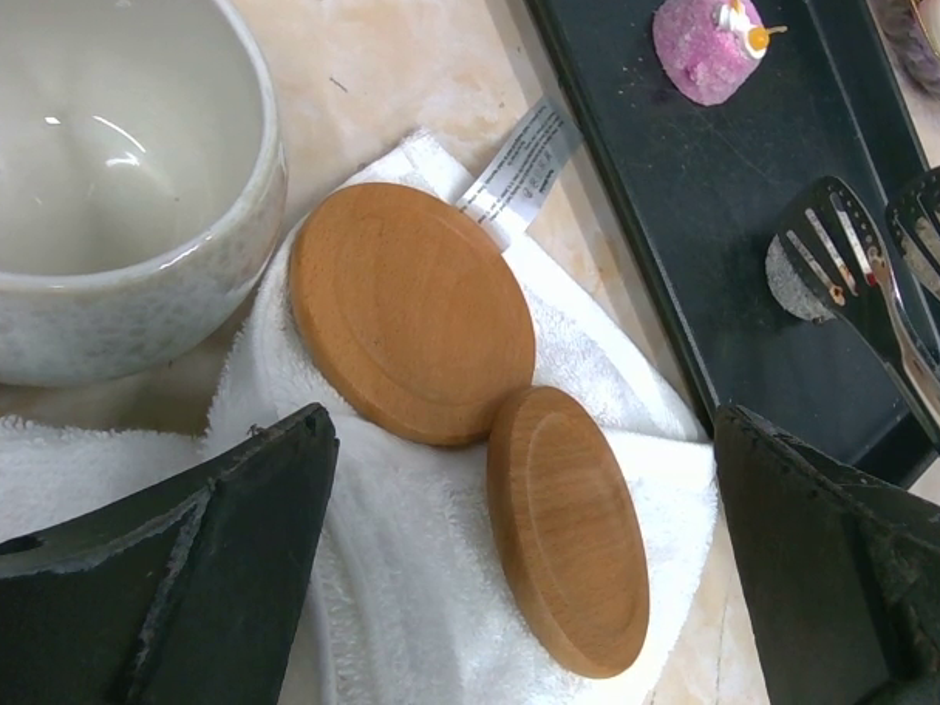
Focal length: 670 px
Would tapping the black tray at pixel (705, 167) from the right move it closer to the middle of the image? yes
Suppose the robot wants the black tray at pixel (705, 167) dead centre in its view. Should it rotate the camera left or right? right
